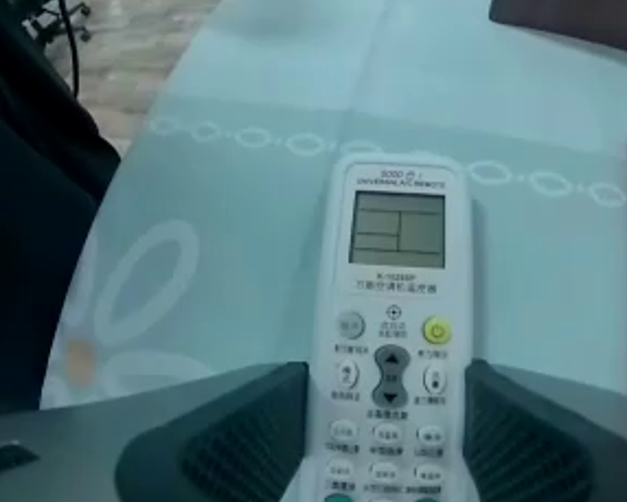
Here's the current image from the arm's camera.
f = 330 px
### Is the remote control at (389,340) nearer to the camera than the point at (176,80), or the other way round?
The remote control at (389,340)

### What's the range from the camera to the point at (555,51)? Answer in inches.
5.0 inches

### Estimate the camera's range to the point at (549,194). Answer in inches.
4.4 inches

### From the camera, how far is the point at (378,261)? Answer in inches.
4.0 inches

